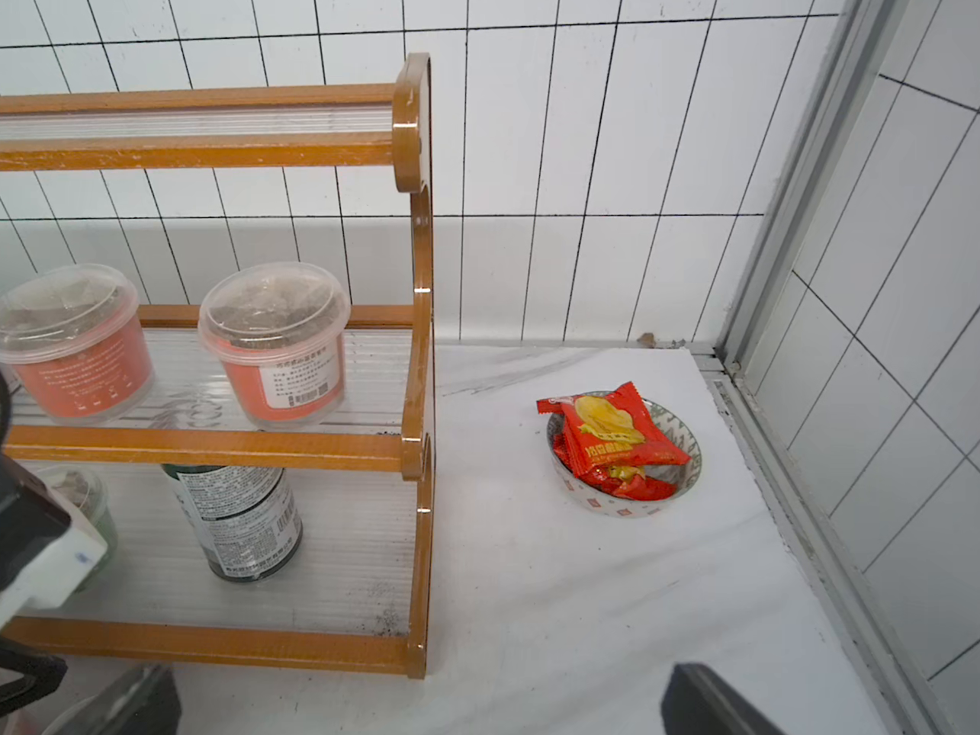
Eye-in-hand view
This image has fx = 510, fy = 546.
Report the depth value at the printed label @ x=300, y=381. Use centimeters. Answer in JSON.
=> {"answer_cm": 27.0}
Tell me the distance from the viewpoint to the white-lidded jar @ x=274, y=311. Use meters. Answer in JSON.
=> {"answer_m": 0.267}
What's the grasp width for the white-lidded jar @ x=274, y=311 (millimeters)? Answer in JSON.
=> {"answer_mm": 72}
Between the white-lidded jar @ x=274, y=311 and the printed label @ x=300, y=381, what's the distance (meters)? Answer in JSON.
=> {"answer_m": 0.036}
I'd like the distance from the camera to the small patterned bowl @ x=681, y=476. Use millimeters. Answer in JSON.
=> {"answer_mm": 399}
